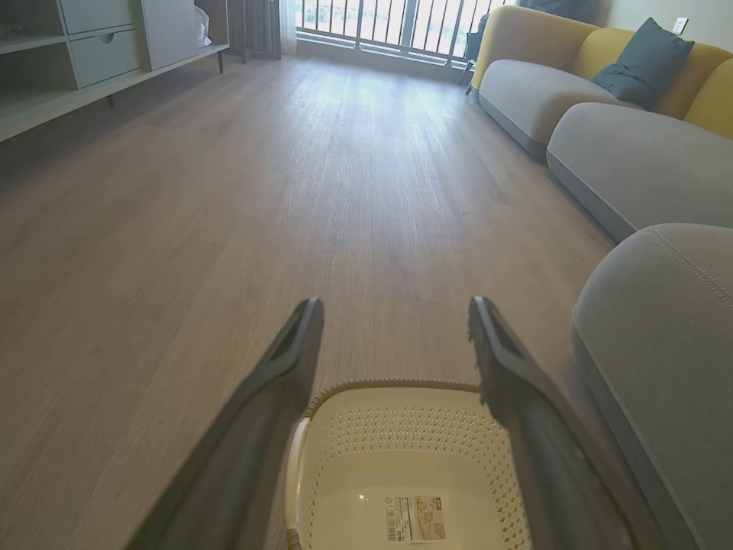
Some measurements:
> Tell me if the surface at (293,241) is farther away than the surface at (660,100).
no
> Tell me if the surface at (34,478) is farther away than the surface at (453,353).
no
> Tell me if the surface at (339,464) is farther away than the surface at (329,124).
no
> How long would a straight line from the surface at (34,478) to the surface at (329,124) be?
1645 mm
> what is distance of the surface at (188,401) to the camera
624 mm
> From the surface at (293,241), how far is the surface at (453,353)?
503 mm
> In three-dimensional space, how far apart are the surface at (188,401) and the surface at (660,100)?
2101 mm
